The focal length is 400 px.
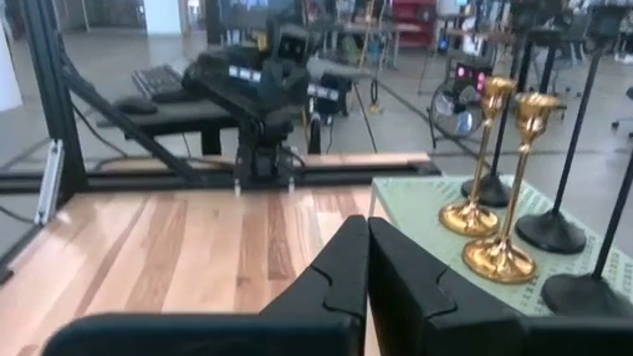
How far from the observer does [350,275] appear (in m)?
0.071

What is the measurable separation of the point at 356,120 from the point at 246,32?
2.796 meters

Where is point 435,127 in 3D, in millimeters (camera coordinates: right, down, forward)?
(1100, -464, 3671)

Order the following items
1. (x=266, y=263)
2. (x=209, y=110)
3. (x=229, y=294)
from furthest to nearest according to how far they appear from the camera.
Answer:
1. (x=209, y=110)
2. (x=266, y=263)
3. (x=229, y=294)

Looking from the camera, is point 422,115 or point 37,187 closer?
point 37,187

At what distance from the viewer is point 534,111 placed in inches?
12.35

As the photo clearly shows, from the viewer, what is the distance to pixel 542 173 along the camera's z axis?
9.726 ft

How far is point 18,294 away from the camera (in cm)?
52.7

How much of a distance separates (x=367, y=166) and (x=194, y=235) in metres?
0.405

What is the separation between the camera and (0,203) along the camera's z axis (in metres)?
0.747

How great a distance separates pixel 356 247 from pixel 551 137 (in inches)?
166.88

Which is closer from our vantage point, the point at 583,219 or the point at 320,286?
the point at 320,286

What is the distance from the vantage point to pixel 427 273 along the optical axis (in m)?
0.071

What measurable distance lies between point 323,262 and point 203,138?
107.5 centimetres

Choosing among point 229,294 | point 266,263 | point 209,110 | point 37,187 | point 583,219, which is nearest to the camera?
point 229,294

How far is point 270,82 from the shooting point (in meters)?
0.594

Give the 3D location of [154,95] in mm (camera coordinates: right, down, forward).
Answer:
(-443, -227, 1113)

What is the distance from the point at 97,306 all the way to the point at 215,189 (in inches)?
13.10

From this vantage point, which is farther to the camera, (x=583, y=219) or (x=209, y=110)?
(x=583, y=219)

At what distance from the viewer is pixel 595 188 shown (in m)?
2.768

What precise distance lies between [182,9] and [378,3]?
8.005 feet

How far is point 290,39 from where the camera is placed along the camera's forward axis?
2.007 ft

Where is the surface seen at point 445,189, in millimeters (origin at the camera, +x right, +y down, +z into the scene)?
(168, 15, 521)
